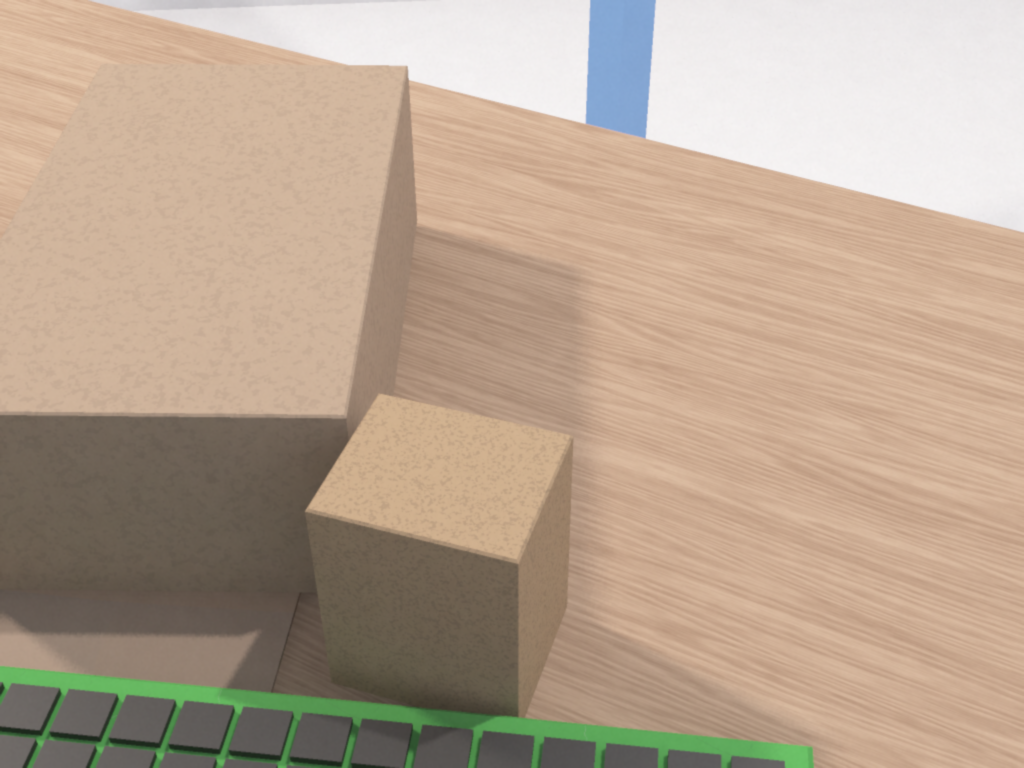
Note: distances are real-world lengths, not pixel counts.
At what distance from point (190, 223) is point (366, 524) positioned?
0.173m

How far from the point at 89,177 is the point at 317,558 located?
214mm

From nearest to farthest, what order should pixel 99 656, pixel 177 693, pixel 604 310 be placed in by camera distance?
pixel 177 693
pixel 99 656
pixel 604 310

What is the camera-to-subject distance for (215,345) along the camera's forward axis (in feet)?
1.417

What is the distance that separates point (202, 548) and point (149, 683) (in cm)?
5.2

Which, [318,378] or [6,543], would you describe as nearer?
[318,378]

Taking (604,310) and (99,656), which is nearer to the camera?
(99,656)

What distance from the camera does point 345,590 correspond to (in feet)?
1.301

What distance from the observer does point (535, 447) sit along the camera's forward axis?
398mm

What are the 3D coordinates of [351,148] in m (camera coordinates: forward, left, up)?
(0.532, 0.067, 0.098)

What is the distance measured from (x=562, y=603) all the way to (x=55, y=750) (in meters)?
0.170

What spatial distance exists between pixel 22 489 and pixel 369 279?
0.138m

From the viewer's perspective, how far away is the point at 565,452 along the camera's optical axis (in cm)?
39.7

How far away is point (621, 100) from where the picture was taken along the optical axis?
1.641m

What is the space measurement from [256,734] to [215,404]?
0.104 m

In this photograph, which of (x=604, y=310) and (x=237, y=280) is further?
(x=604, y=310)

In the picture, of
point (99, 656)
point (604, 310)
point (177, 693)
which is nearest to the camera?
point (177, 693)

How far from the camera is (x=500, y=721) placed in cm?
40.2

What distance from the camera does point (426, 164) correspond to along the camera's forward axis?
2.268ft

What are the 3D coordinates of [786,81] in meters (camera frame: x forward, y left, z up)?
(2.538, -0.543, 0.598)

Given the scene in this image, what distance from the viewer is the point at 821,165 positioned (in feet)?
7.521

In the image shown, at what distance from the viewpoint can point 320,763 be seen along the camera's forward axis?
1.278 ft

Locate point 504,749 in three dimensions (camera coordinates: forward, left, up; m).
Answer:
(0.391, 0.002, -0.111)
